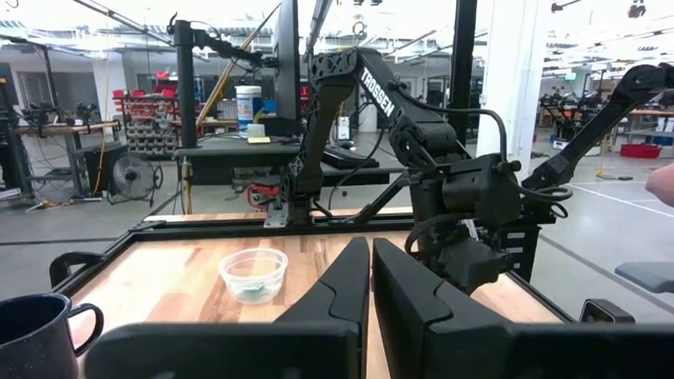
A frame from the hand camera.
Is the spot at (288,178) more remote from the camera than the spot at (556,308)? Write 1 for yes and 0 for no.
1

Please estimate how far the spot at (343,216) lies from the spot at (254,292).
roughly 14.2 inches

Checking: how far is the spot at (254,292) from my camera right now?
roughly 20.2 inches

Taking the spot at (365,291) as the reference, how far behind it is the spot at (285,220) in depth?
roughly 28.6 inches

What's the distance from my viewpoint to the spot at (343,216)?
roughly 32.8 inches

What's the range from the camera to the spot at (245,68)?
roughly 51.7 inches

